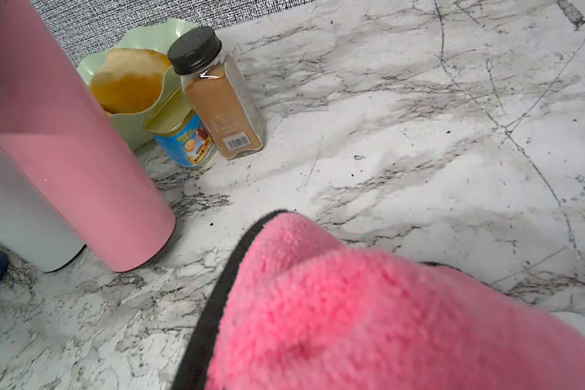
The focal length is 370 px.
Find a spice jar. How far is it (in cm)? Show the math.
Pixel: (215, 89)
Edge pixels: (192, 106), (243, 80)
Span in pixels = √((243 - 192)² + (106 - 80)²) = 57 px
Actual span ≈ 4.7 cm
Distance = focal length · actual span / span in pixels = 370 · 4.7 / 57 = 30.5 cm
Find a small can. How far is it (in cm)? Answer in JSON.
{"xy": [175, 126], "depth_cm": 33.8}
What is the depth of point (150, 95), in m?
0.409
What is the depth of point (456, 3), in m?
0.376
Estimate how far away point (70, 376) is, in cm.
26.9
